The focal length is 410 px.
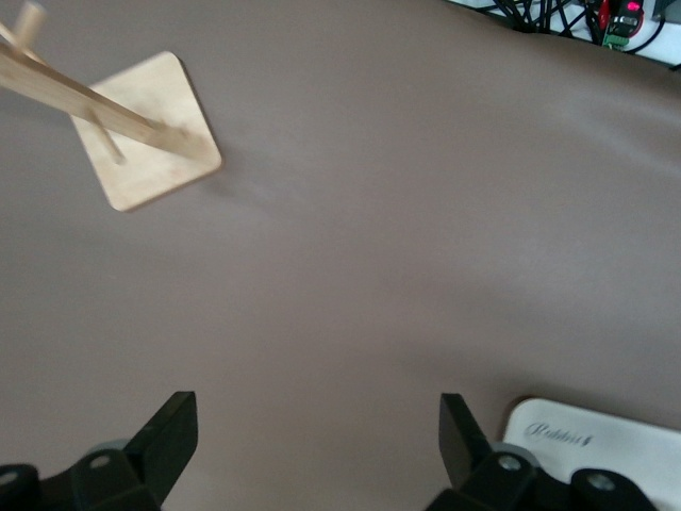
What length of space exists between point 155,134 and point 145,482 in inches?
20.26

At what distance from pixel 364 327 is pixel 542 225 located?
10.57 inches

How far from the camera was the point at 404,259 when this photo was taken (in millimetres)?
545

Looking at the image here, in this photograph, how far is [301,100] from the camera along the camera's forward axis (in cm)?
53.5

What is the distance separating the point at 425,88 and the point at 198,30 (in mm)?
304

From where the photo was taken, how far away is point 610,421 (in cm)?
54.7

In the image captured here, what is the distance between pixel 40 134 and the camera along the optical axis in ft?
1.804

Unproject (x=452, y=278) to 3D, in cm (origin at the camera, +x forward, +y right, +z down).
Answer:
(54.4, 14.4, 2.4)

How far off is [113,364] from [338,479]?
1.152 feet

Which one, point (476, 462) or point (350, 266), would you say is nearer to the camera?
point (476, 462)

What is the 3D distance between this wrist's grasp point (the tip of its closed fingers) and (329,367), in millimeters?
403

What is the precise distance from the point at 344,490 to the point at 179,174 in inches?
19.07

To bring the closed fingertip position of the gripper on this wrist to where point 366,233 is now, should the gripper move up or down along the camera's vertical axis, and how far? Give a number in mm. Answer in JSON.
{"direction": "up", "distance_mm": 97}

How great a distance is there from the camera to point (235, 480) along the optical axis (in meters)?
0.573

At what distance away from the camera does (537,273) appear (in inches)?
21.26

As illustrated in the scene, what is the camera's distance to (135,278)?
0.559m

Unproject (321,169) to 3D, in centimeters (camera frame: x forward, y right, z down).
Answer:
(54.0, -2.9, -11.8)

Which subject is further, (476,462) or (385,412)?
(385,412)

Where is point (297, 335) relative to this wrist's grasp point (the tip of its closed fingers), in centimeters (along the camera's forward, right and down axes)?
(39.2, -5.2, 4.0)

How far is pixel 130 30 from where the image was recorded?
1.758ft

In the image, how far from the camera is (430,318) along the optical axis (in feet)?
1.801

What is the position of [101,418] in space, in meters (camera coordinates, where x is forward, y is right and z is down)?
(0.574, -0.340, 0.223)

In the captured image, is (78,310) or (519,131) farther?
(78,310)

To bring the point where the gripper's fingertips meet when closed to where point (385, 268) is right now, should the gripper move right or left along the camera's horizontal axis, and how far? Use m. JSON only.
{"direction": "right", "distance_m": 0.066}

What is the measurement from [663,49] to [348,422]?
630 millimetres
